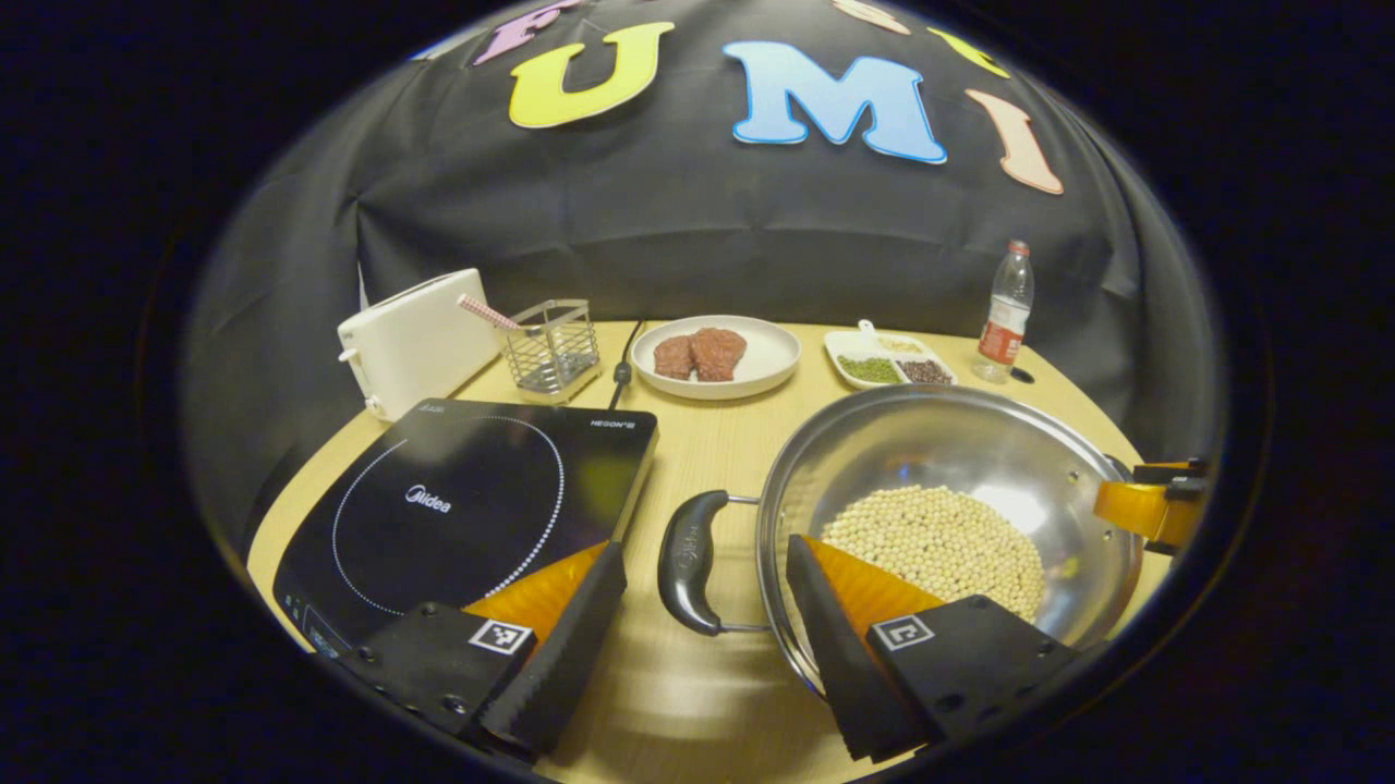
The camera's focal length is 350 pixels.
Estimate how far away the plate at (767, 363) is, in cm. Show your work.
Physical size ≈ 21.3 cm
Edges: (630, 357), (799, 357)
Size in the image = 799 - 630 = 169 px
Depth = focal length * physical size / size in the image = 350 * 21.3 / 169 = 44.1 cm
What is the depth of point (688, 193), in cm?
45.0
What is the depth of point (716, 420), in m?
0.342
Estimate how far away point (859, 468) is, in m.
0.222
